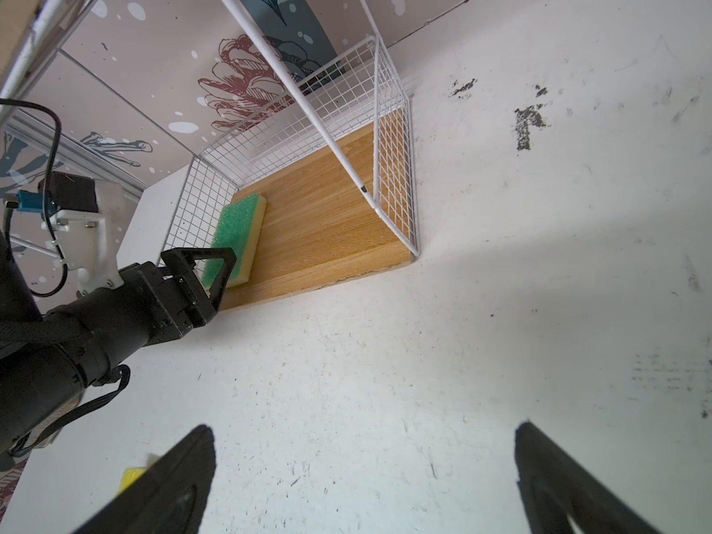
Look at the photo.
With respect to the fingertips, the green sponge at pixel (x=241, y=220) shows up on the left side of the frame.
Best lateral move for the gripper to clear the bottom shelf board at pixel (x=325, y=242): right.
